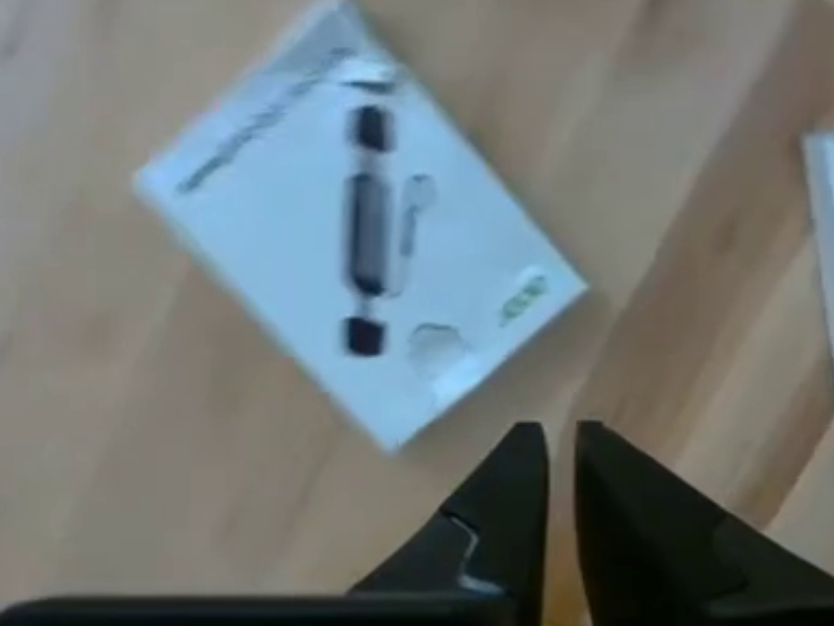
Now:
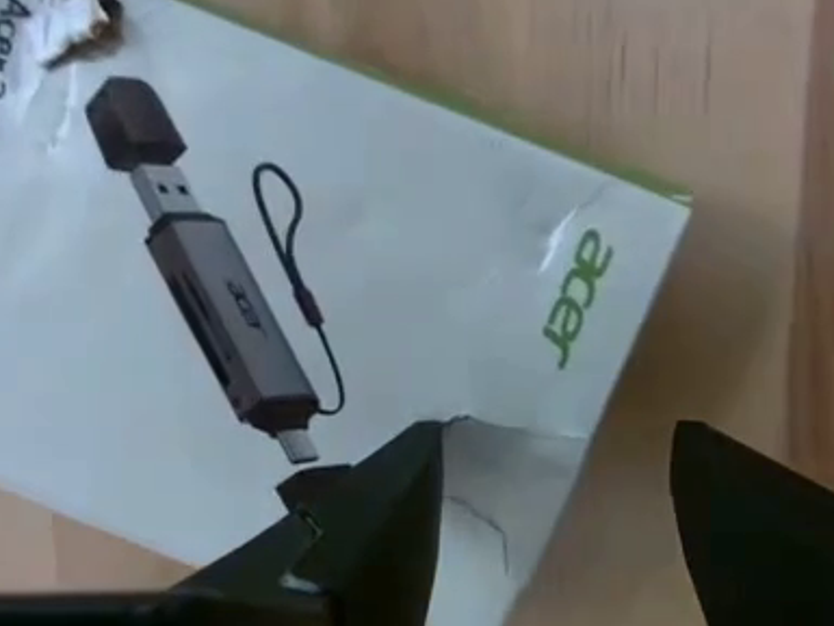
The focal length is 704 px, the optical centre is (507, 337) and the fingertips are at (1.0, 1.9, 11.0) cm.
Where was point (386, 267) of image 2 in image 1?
[451, 242]
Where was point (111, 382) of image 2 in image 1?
[294, 230]
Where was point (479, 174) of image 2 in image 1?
[506, 230]
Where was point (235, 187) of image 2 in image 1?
[401, 178]
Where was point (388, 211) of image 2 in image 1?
[463, 225]
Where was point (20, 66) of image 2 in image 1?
[330, 74]
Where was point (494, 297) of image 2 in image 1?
[489, 282]
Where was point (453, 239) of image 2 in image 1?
[486, 246]
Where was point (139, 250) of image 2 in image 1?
[339, 181]
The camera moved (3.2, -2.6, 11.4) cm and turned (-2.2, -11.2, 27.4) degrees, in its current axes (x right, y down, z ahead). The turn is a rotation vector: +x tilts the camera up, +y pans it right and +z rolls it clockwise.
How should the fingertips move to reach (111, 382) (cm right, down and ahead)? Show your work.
Same point in image 1: (294, 230)
Lens distortion: small
Corrected for the turn = (294, 230) rotated by (2.2, 11.2, -27.4) degrees = (402, 283)
Disparity in x = 402 - 111 = 291 px
Pixels from centre = 402 - 507 = -105 px
Depth = (focal length * move right - pixels from centre * move ahead) / disparity = (704 * 3.2 - (-105) * 11.4) / 291 = (2252.8 - (-1197)) / 291 = 3449.8 / 291 = 11.9 cm
Right of the camera = (x - centre x) * depth / focal length = (111 - 507) * 11.9 / 704 = -6.7 cm
Down from the camera = (y - centre y) * depth / focal length = (382 - 337) * 11.9 / 704 = 0.8 cm
Offset = (right, down, depth) - fingertips = (-6.7, 0.8, 11.9) - (1.0, 1.9, 11.0) = (-7.7, -1.1, 0.9) cm
Would closing now pinch that exact spot? no
